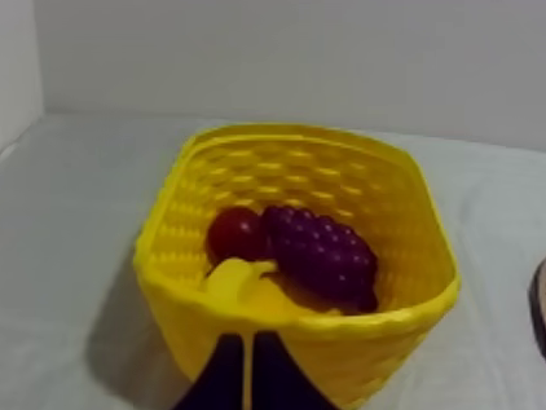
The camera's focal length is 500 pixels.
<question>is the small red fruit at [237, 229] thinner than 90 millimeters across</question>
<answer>yes</answer>
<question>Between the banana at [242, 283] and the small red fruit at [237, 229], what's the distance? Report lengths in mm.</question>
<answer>47</answer>
